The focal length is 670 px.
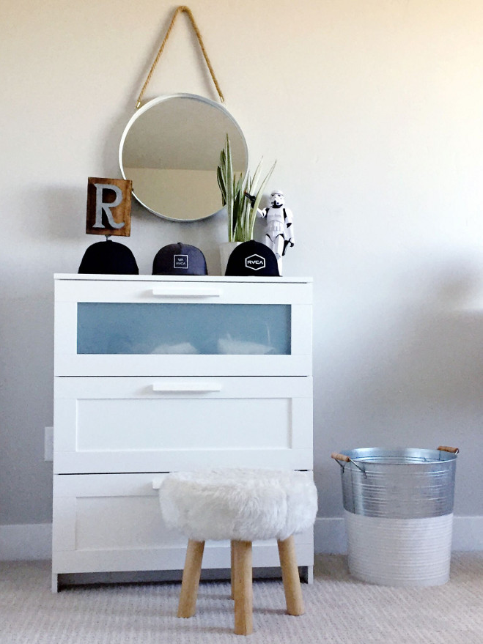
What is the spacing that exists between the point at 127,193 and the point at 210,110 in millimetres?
447

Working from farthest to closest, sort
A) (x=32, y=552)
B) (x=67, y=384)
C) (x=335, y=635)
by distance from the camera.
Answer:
(x=32, y=552) > (x=67, y=384) > (x=335, y=635)

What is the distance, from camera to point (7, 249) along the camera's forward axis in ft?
7.38

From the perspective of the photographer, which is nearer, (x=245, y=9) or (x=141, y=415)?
(x=141, y=415)

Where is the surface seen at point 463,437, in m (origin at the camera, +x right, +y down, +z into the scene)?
(0.80, 0.41, 2.41)

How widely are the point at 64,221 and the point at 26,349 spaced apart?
1.48 feet

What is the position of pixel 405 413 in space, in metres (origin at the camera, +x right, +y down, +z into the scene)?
(0.58, 0.33, 2.39)

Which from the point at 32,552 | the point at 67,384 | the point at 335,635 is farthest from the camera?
the point at 32,552

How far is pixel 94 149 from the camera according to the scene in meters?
2.29

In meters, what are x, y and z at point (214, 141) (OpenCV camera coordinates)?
(-0.09, -0.62, 2.32)

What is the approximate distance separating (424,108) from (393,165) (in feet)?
0.80

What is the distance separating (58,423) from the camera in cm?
186

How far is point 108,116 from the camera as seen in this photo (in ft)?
7.53

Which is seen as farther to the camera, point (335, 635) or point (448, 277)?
point (448, 277)

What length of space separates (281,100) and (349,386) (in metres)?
1.04

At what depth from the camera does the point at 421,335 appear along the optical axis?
2.41 m

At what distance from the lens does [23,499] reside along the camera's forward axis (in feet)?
7.35

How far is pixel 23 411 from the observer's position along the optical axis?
7.38ft

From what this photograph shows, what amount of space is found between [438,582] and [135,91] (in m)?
1.84

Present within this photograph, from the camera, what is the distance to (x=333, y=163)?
2393mm

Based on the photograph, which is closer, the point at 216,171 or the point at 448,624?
the point at 448,624

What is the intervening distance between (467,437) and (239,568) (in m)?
1.17

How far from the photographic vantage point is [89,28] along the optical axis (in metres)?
2.30
